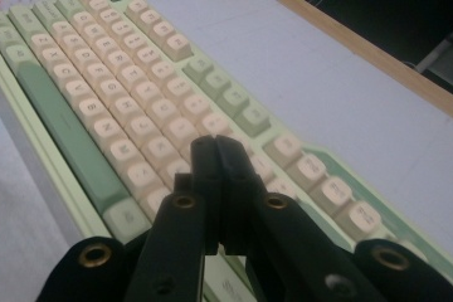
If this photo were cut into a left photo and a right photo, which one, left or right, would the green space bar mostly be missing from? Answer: right
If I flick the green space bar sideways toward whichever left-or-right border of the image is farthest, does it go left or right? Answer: right
